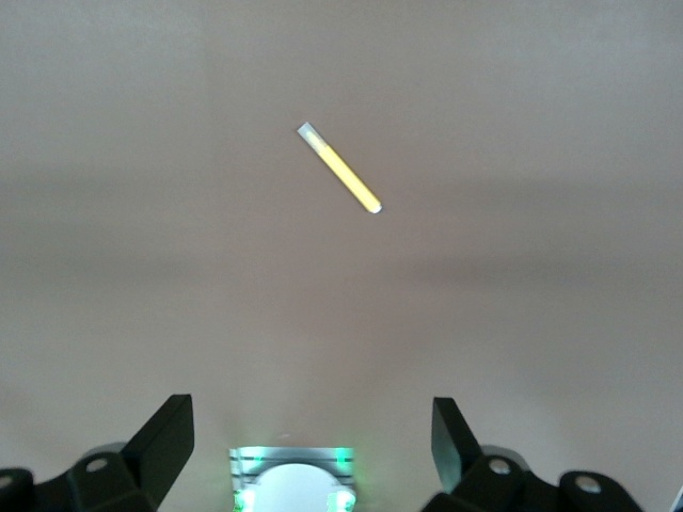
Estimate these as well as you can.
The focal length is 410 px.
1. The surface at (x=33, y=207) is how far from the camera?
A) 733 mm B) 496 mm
B
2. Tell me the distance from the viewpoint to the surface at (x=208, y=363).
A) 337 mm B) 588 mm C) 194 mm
B
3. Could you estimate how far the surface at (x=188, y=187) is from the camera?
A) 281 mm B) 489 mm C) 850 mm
B
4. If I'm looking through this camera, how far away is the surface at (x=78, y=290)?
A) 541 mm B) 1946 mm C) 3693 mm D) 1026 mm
A
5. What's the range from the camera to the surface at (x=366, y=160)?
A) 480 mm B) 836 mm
A
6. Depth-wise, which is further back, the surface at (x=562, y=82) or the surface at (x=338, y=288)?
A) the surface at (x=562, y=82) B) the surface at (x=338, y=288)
B
